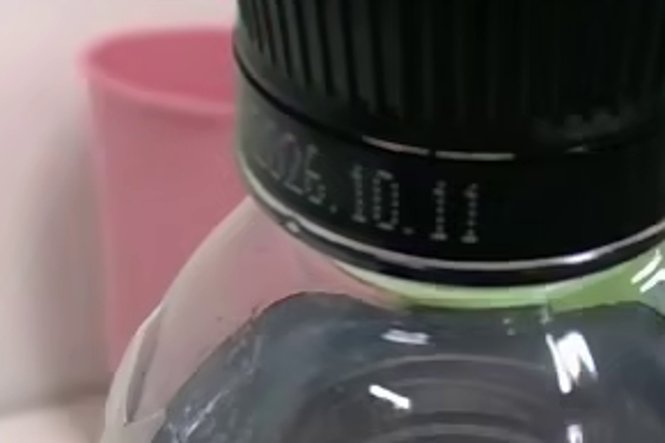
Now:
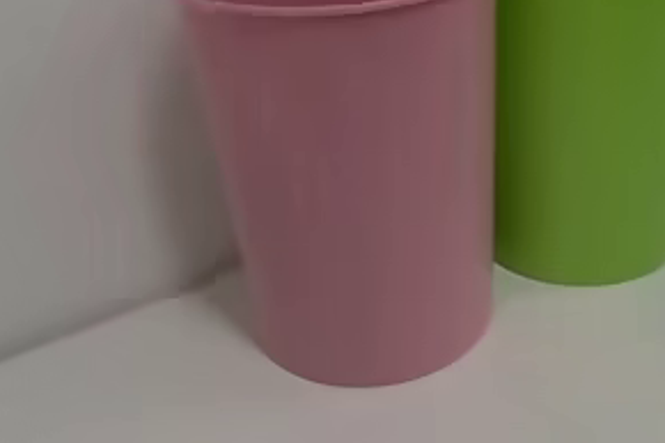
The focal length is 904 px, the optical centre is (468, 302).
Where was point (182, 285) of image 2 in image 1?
[40, 400]
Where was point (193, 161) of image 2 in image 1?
[79, 264]
